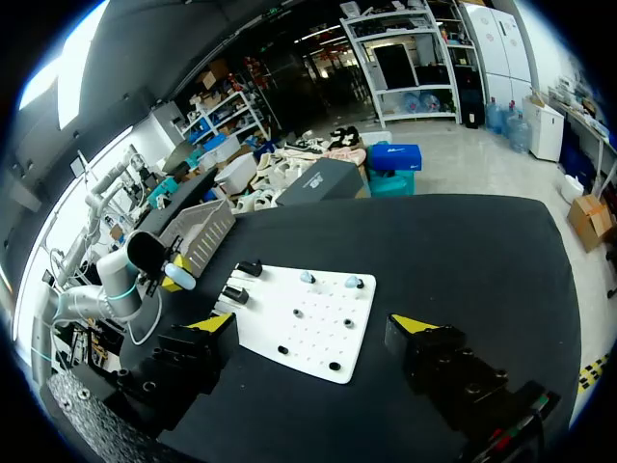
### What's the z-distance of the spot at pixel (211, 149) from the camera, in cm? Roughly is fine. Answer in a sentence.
Relative to the camera, the spot at pixel (211, 149) sits at a depth of 244 cm.

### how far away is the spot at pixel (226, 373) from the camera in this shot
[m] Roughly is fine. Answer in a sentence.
The spot at pixel (226, 373) lies at roughly 0.27 m from the camera.

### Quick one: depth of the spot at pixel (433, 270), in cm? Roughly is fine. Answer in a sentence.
Seen from the camera, the spot at pixel (433, 270) lies at a depth of 26 cm.

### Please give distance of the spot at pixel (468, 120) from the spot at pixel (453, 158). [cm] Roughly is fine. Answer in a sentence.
The 3D distance between the spot at pixel (468, 120) and the spot at pixel (453, 158) comes to 106 cm.

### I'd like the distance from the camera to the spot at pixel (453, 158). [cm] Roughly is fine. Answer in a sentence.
In this image, the depth of the spot at pixel (453, 158) is roughly 153 cm.

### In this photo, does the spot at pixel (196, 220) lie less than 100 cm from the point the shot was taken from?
Yes.

